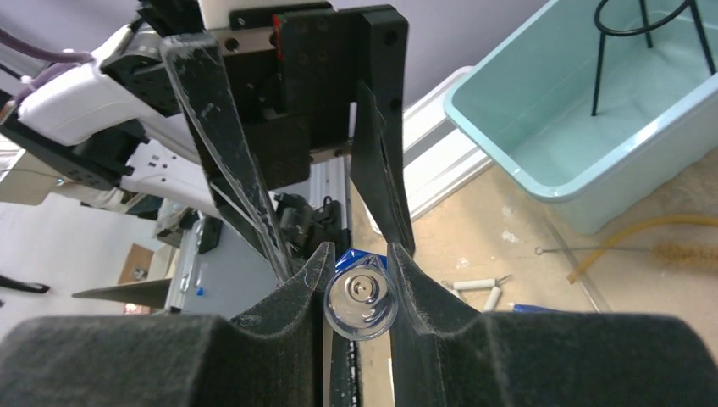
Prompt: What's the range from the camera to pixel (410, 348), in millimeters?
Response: 73

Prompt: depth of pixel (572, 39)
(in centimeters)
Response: 44.3

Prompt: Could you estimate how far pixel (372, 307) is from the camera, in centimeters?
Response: 10.0

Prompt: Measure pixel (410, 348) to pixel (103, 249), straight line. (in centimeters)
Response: 279.7

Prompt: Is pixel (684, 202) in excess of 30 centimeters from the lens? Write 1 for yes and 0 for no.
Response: 1

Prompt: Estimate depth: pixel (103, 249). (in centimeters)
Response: 230.5

